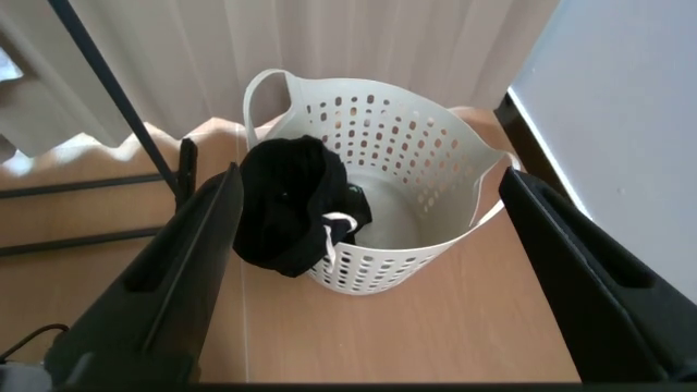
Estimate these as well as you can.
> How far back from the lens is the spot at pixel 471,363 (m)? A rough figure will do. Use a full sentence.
Along the camera's viewing axis, the spot at pixel 471,363 is 0.75 m out.
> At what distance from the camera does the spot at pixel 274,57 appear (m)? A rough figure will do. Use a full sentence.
By my estimate, the spot at pixel 274,57 is 0.87 m from the camera.
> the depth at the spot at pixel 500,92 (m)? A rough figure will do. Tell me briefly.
The depth at the spot at pixel 500,92 is 1.07 m.
